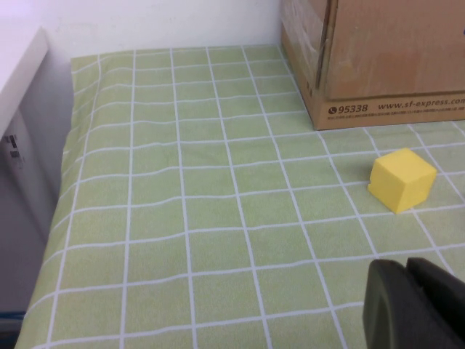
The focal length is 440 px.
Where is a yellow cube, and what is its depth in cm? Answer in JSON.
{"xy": [401, 178], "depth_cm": 35.8}
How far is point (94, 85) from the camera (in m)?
0.57
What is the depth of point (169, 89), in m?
0.54
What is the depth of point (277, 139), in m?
0.46
